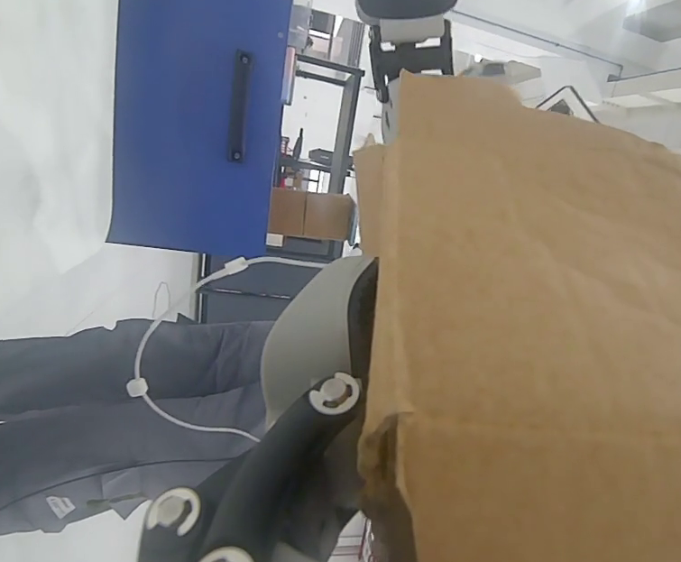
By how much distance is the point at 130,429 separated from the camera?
832 mm

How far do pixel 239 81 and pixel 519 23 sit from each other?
5816mm

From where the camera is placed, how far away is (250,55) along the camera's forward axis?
22.70 inches

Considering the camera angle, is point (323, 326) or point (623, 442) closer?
point (623, 442)

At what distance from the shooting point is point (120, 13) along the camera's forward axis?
520mm

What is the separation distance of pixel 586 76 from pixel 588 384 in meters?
6.522

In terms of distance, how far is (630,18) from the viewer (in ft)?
15.662

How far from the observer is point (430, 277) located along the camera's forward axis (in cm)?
7.8

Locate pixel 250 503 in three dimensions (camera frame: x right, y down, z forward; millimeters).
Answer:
(-14, 34, 67)

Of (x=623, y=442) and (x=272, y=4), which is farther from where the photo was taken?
(x=272, y=4)

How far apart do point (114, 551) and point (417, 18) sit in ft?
10.559

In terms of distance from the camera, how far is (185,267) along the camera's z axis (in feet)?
14.318

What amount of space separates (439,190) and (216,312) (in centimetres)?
451.9

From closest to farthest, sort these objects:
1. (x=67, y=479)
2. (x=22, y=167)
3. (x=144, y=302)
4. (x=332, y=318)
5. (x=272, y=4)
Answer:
(x=332, y=318) < (x=22, y=167) < (x=272, y=4) < (x=67, y=479) < (x=144, y=302)

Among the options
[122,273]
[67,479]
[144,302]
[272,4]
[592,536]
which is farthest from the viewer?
[144,302]

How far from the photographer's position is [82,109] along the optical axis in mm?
438

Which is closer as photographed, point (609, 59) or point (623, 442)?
point (623, 442)

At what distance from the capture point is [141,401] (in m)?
0.908

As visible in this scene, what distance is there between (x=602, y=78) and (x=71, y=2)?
6.466 meters

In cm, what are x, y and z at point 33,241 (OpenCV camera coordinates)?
(-25.2, -3.2, 37.6)

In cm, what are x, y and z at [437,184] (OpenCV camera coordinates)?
(2.2, -2.2, 9.5)

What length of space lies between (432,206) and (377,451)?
5.2 cm

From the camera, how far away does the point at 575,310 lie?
0.074m
